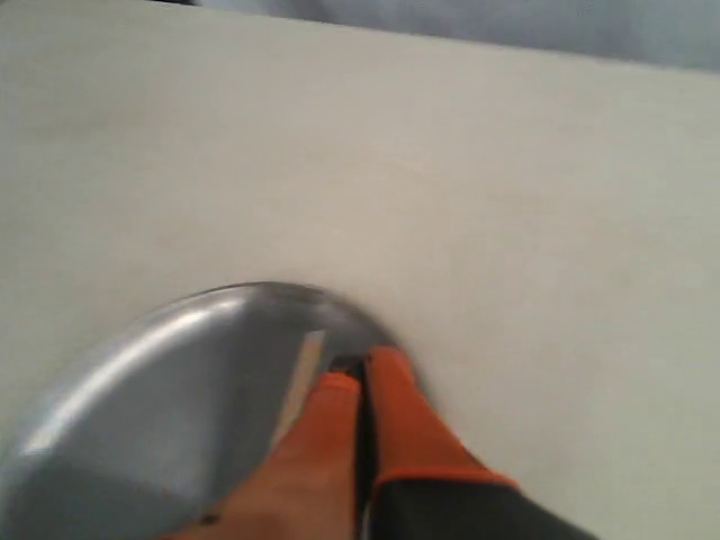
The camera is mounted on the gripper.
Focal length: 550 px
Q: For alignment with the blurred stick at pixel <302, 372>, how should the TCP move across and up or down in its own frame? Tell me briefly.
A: Move the gripper 35 millimeters left and 125 millimeters down.
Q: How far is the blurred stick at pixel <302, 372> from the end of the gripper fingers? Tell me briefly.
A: It's 242 millimeters.
